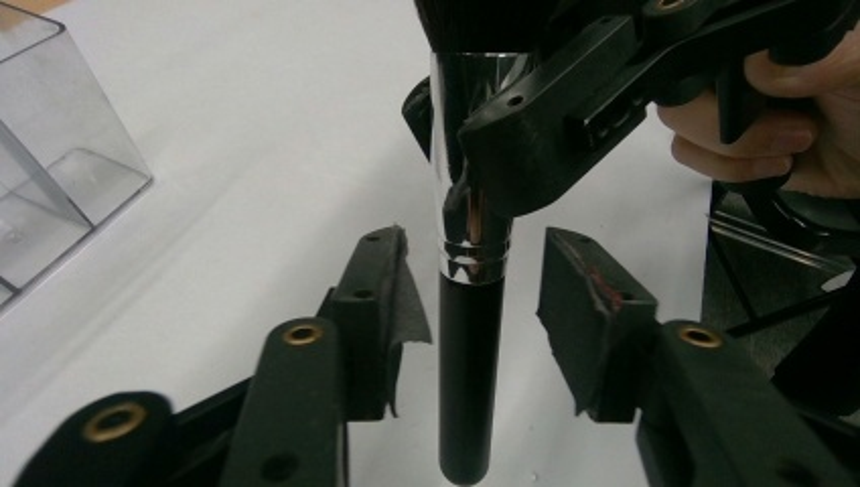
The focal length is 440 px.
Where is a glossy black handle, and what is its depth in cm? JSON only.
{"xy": [469, 303], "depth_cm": 10.2}
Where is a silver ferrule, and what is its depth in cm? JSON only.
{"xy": [469, 76], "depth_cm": 7.9}
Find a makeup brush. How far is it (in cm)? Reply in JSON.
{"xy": [485, 33], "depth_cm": 7.5}
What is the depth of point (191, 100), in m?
0.291
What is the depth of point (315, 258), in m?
0.225
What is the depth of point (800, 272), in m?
1.027
